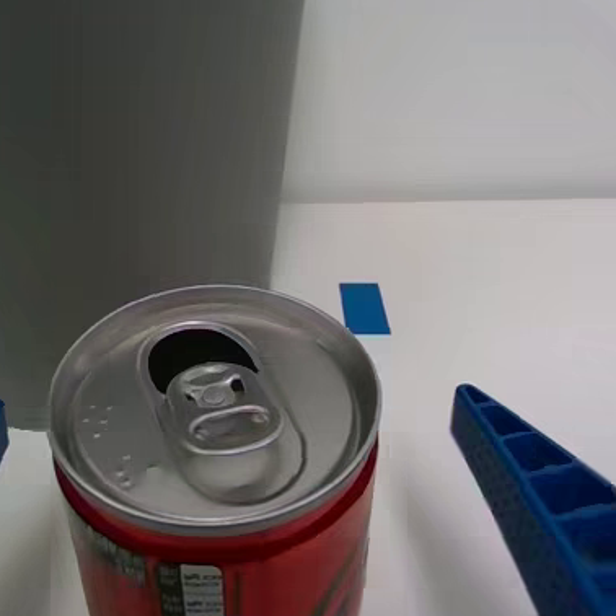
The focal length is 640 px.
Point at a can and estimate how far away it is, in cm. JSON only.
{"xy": [217, 489], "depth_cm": 8.7}
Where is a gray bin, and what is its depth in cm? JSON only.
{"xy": [70, 7], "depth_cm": 15.3}
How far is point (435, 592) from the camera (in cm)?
17.9
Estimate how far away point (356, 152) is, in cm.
37.6
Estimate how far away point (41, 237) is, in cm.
18.6
